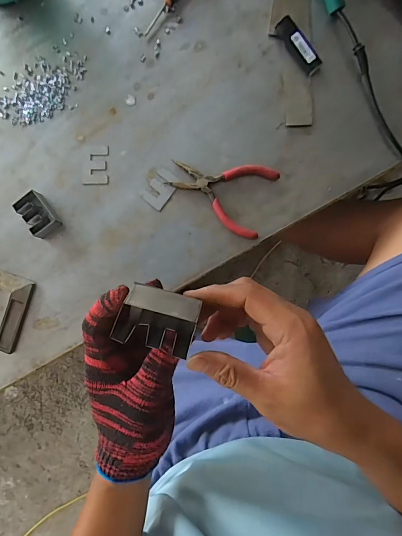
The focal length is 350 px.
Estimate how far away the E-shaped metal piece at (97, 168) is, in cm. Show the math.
Edge pixels: (95, 146), (95, 185)
True span parallel to the image plane ≈ 5.6 cm
Span in the image = 185 - 146 = 39 px
Depth = focal length * true span / span in the image = 350 * 5.6 / 39 = 50.3 cm
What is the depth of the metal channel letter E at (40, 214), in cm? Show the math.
Edge pixels: (23, 195), (51, 234)
True span parallel to the image plane ≈ 6.7 cm
Span in the image = sqrt((51 - 23)^2 + (234 - 195)^2) = 48 px
Depth = focal length * true span / span in the image = 350 * 6.7 / 48 = 48.9 cm
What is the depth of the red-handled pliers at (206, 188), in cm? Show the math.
Edge pixels: (173, 160), (257, 237)
True span parallel to the image plane ≈ 16.0 cm
Span in the image = sqrt((257 - 173)^2 + (237 - 160)^2) = 114 px
Depth = focal length * true span / span in the image = 350 * 16.0 / 114 = 49.1 cm
